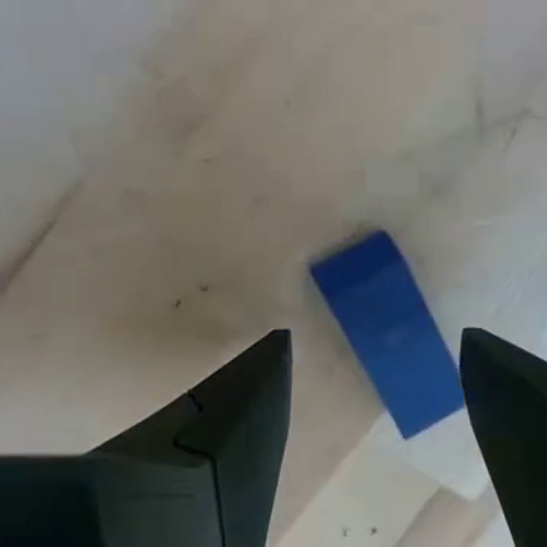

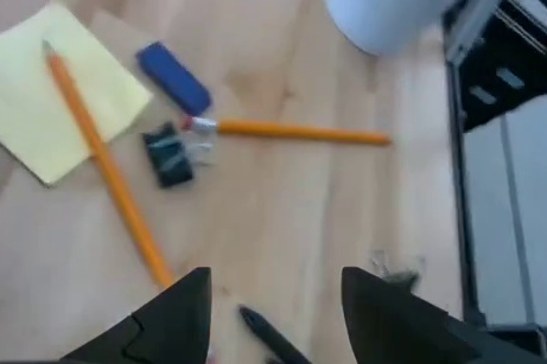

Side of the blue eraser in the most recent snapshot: left.
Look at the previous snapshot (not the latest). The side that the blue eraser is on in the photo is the right.
